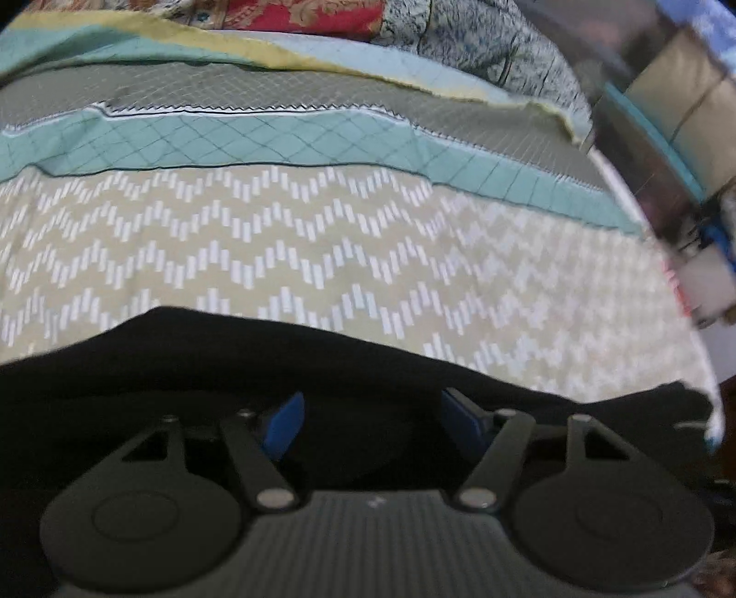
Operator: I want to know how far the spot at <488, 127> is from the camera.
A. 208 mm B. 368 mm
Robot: B
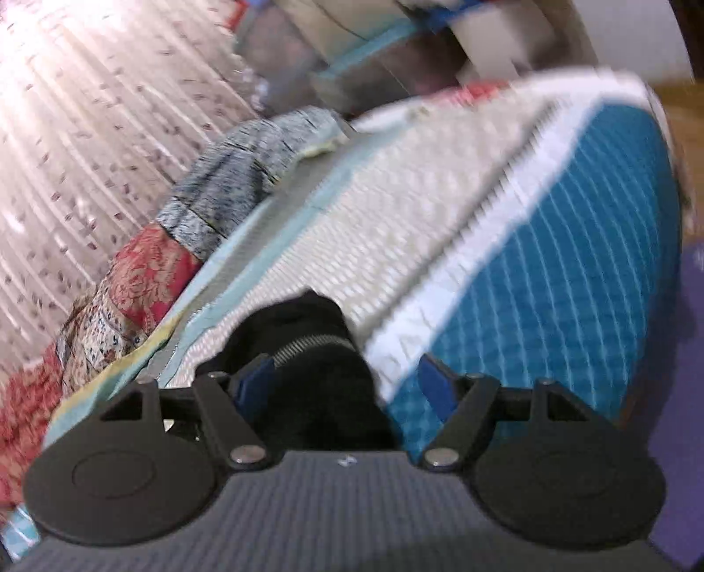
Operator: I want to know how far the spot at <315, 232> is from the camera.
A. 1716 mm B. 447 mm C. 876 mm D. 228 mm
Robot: B
